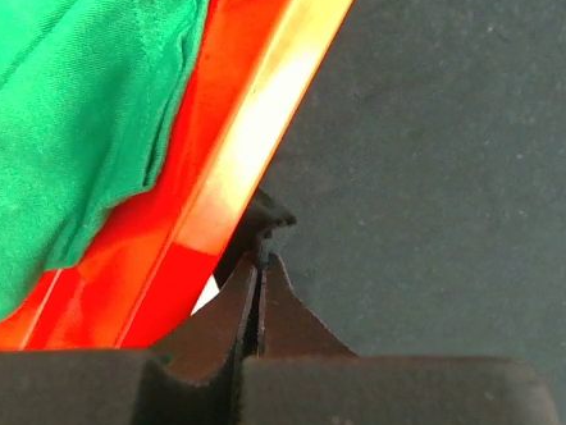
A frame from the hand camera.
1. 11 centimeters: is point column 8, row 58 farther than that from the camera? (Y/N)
Y.
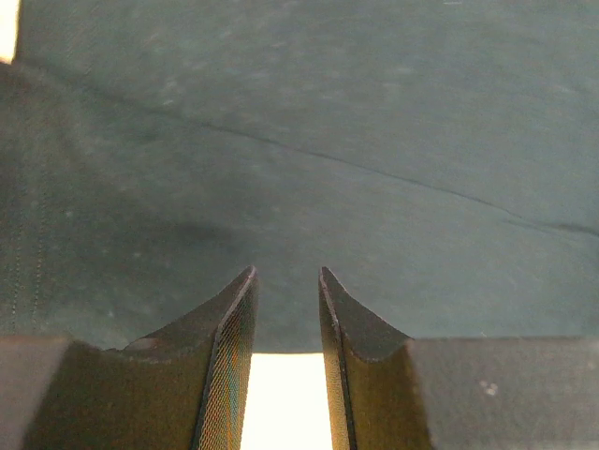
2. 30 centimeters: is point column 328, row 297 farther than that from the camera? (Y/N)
N.
